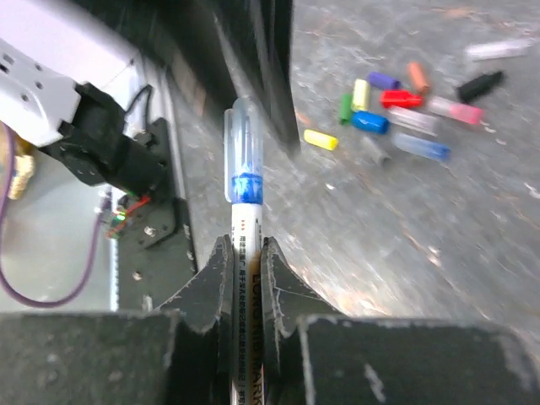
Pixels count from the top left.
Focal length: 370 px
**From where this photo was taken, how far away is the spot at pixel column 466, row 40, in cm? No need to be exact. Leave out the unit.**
31

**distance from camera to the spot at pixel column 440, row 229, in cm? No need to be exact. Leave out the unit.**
27

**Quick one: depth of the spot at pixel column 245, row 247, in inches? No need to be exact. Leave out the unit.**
5

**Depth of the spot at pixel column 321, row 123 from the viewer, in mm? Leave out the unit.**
360

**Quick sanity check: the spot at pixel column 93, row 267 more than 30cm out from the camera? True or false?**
True.

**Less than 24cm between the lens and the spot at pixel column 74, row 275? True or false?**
False.

